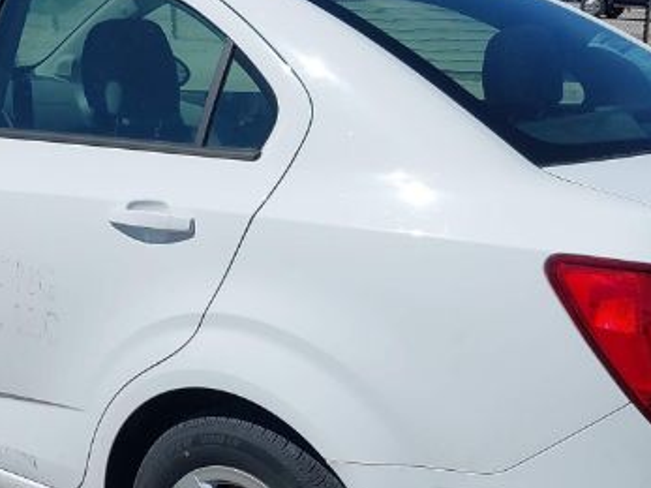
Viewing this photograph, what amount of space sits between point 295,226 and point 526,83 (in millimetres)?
738

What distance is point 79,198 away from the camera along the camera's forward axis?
3184mm

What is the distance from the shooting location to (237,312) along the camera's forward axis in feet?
9.42

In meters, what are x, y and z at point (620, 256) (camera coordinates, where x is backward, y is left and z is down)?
(-2.49, -0.54, 0.02)

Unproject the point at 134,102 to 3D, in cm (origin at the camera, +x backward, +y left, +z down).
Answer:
(-335, 47, -35)

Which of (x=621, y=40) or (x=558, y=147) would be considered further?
(x=621, y=40)

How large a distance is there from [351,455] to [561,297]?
534mm

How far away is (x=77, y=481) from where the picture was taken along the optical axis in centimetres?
328

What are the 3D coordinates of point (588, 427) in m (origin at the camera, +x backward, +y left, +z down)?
(-2.50, -0.49, 0.34)

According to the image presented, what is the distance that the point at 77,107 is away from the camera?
3.45 meters

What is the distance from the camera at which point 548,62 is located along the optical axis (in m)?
3.40

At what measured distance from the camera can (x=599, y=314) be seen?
249cm

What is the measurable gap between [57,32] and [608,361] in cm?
187

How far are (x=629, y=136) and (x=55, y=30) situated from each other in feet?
5.08

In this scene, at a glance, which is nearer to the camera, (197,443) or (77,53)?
(197,443)

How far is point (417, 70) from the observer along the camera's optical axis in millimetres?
2969

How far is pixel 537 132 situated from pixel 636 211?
0.44m

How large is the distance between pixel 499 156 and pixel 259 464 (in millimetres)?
819

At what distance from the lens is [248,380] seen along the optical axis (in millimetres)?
2818

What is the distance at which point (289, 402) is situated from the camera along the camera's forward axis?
276 cm
